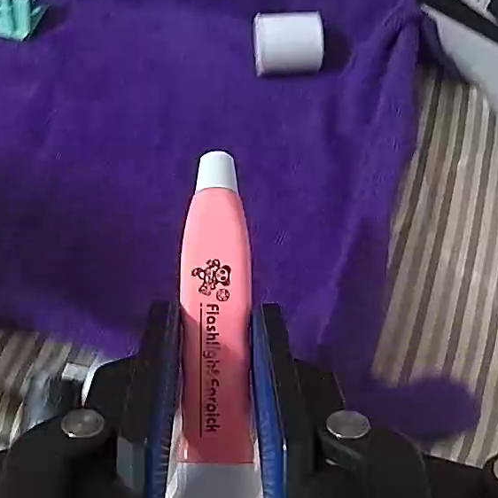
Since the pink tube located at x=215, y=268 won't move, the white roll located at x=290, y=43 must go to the left in the image to meet it.
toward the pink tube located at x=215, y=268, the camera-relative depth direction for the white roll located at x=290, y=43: closer
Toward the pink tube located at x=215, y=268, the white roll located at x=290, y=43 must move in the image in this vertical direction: down.
